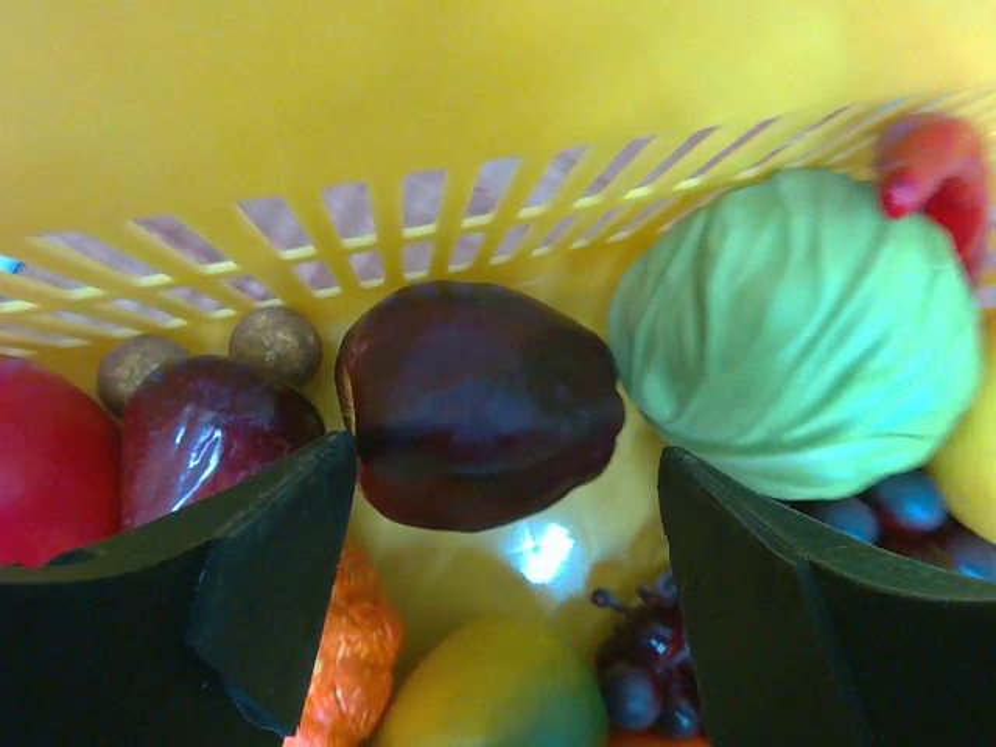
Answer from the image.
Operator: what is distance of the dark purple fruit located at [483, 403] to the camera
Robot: 14cm
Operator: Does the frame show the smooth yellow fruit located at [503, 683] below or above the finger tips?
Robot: below
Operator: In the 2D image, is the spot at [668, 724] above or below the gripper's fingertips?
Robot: below
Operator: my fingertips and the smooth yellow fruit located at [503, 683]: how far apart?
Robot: 7cm
